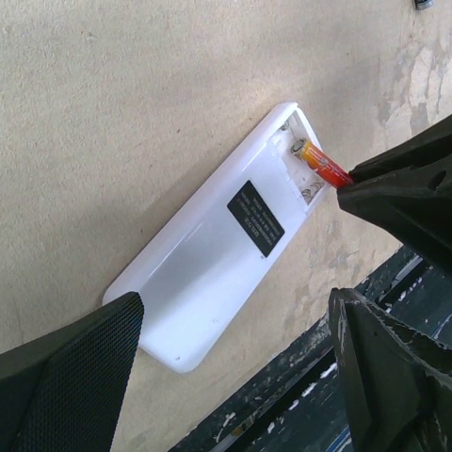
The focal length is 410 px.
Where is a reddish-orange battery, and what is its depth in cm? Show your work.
Position in the image: (307, 153)
Opposite edges: (296, 143), (346, 185)
Span in pixels = sqrt((346 - 296)**2 + (185 - 143)**2) = 65 px
Physical span ~ 3.5 cm
Distance = focal length * physical span / span in pixels = 410 * 3.5 / 65 = 22.1 cm
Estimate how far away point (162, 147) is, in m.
0.171
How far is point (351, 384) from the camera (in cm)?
11.8
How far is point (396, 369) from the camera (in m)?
0.083
